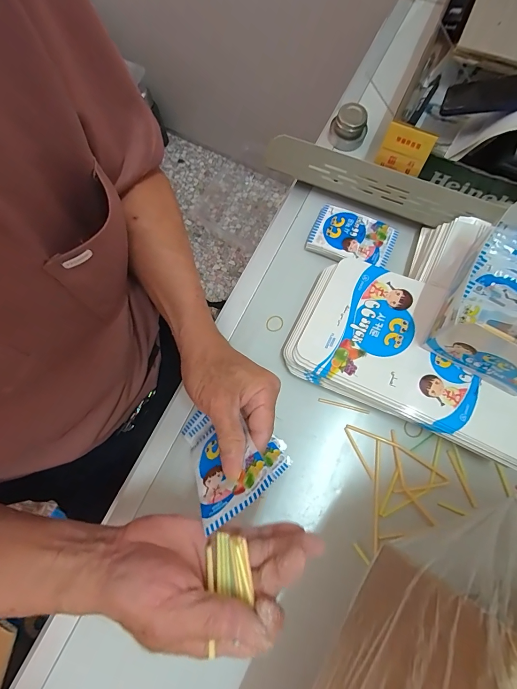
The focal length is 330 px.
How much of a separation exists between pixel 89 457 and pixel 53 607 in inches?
9.11

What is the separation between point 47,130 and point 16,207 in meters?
0.049

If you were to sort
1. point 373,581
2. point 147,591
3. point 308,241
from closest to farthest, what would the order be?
point 147,591 → point 373,581 → point 308,241

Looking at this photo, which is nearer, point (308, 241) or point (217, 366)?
point (217, 366)

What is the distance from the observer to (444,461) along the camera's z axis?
0.373 metres

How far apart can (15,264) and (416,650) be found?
31.8cm

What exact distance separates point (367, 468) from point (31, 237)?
1.225ft

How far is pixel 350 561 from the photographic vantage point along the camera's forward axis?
1.160ft

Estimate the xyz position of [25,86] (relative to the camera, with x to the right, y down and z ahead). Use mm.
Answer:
(-122, -135, 173)

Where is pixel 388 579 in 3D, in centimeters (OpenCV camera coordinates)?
(9.3, 16.8, 24.1)

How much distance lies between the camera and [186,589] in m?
0.218

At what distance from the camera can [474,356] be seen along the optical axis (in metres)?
0.306

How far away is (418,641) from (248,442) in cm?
16.3

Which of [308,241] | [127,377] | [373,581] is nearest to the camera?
[373,581]

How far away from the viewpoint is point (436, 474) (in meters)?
0.370

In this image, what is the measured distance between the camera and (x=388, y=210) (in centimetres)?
42.8

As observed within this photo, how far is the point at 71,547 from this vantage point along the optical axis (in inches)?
10.03

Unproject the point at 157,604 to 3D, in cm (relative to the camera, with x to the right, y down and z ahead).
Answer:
(-6.2, 15.8, 20.7)

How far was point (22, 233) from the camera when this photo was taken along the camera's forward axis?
19.1 centimetres

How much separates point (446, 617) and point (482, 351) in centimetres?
20.2

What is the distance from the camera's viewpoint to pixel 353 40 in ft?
1.136

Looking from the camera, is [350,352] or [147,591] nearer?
[147,591]

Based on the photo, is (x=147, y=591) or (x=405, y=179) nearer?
(x=147, y=591)
